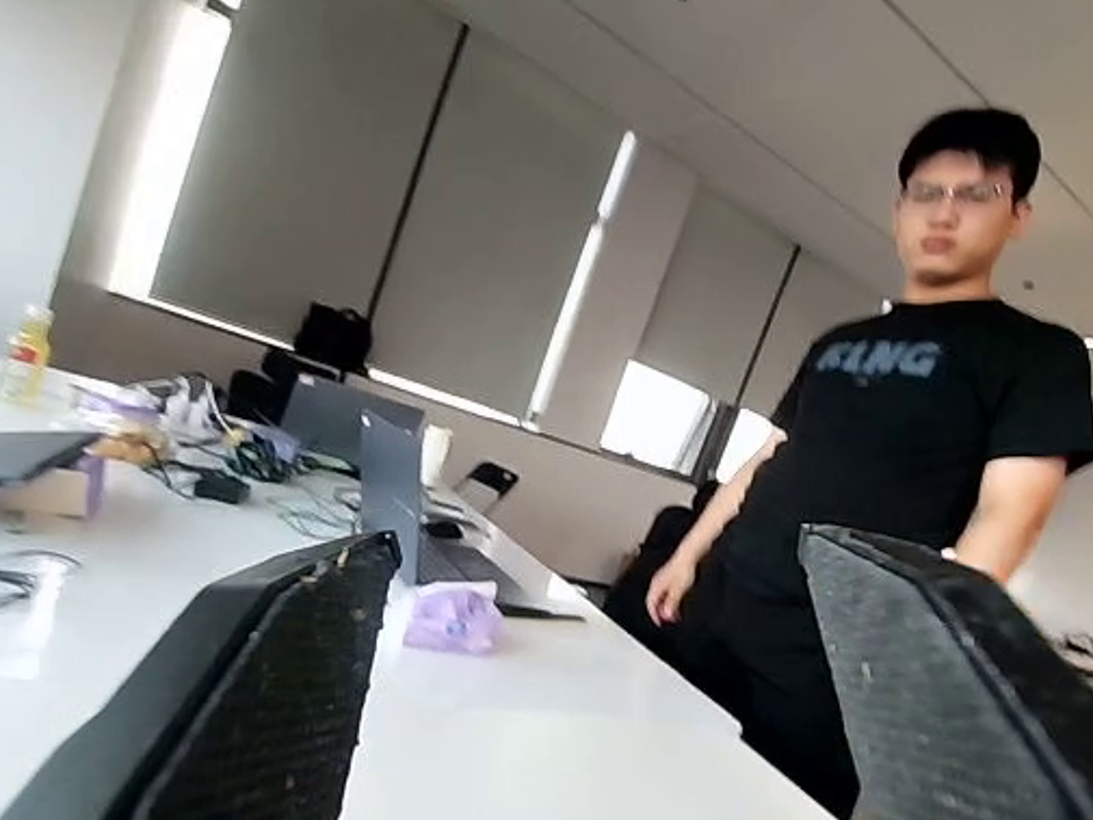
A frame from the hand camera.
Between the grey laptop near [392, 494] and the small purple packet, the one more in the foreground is the small purple packet.
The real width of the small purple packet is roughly 11.0 centimeters.
